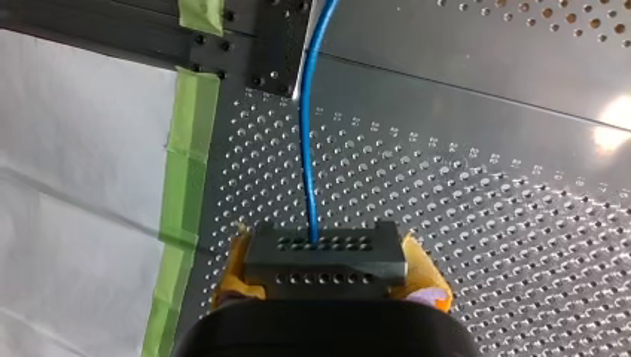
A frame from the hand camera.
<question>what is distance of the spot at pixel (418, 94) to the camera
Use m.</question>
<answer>Maybe 0.436 m.</answer>
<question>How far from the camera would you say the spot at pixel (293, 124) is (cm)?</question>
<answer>47.6 cm.</answer>
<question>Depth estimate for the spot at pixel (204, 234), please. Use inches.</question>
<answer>Maybe 21.3 in.</answer>
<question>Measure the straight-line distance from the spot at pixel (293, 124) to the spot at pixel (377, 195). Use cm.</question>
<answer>It comes to 11.7 cm.</answer>
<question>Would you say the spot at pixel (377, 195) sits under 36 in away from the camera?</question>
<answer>yes</answer>
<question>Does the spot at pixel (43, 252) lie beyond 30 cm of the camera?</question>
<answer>yes</answer>
